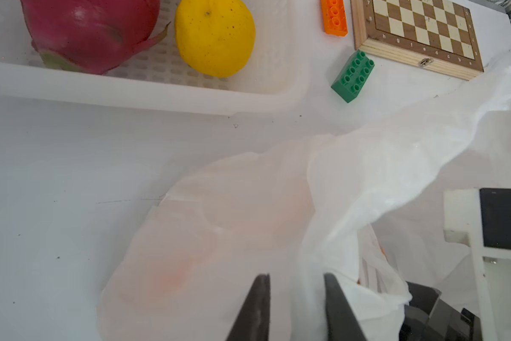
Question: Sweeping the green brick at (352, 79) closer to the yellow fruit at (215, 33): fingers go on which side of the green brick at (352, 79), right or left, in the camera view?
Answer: right

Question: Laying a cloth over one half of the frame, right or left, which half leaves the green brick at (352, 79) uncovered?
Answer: left

